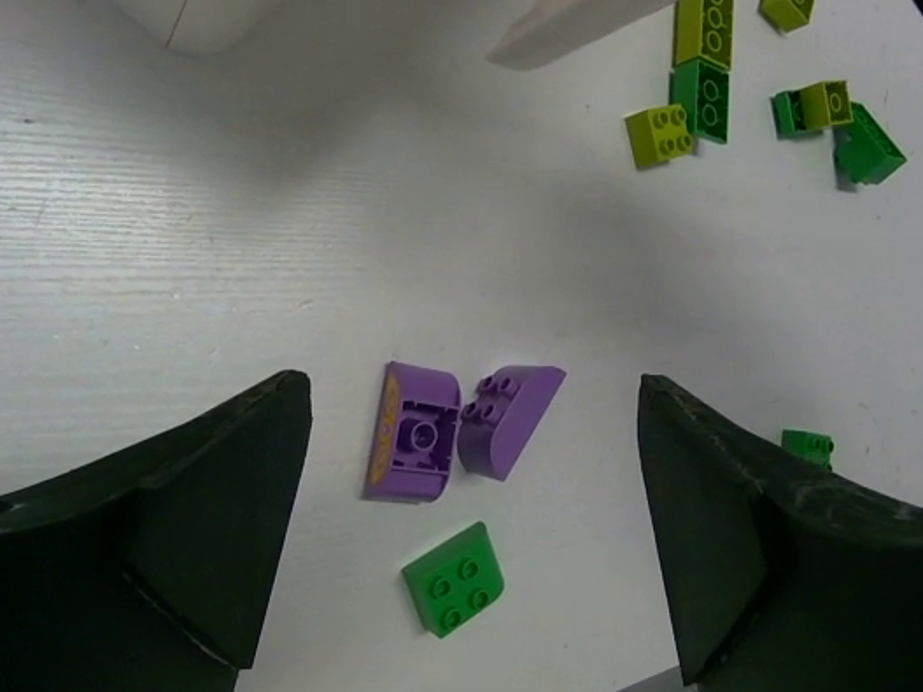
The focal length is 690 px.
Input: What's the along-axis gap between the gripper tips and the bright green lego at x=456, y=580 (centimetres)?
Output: about 2.4 cm
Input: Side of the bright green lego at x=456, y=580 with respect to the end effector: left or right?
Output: left
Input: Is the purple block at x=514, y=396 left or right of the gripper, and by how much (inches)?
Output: 0.5 in to the right
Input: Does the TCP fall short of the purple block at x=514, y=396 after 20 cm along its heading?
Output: no
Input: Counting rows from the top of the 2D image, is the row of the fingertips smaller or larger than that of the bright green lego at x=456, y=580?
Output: smaller
